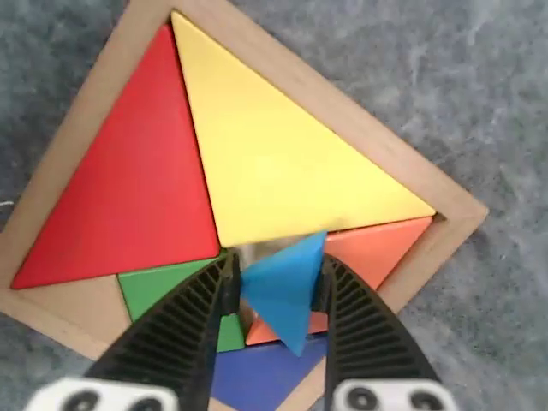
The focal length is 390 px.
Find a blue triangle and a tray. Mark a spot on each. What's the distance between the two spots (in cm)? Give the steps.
Blue triangle: at (278, 295), depth: about 11.9 cm
Tray: at (458, 210), depth: about 13.0 cm
Offset across the image: about 6.5 cm
Depth offset = 13.0 - 11.9 = 1.1 cm
Distance = sqrt(offset across the image^2 + depth offset^2) = sqrt(6.5^2 + 1.1^2) = 6.6 cm
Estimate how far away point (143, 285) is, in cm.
13.6
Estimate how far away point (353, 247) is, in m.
0.130
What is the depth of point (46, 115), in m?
0.122
